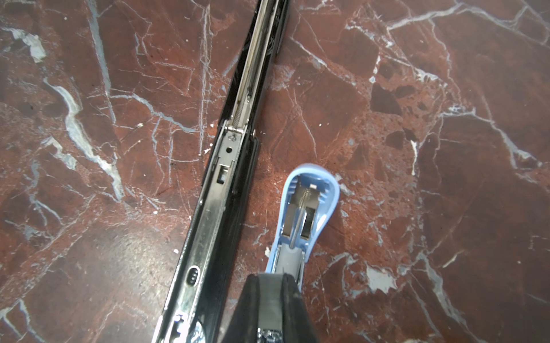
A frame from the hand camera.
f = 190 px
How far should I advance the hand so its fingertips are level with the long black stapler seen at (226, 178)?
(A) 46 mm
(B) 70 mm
A
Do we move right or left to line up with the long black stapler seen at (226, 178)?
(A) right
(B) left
B
